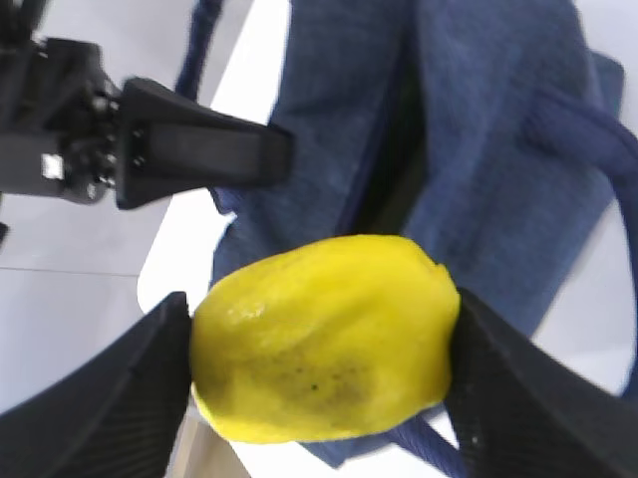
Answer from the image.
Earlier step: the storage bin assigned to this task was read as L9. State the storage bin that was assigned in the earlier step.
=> The assigned storage bin was L9.
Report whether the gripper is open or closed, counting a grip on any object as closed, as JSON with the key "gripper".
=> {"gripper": "closed"}
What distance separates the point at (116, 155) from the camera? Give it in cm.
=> 18.2 centimetres.
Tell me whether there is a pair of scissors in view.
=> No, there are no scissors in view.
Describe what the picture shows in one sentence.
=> A shiny yellow lemon-like object sits between black gripper fingers above a dark blue fabric item with straps on a pale surface, with a black mechanical part at the upper left.
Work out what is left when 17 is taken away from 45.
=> 28 is left
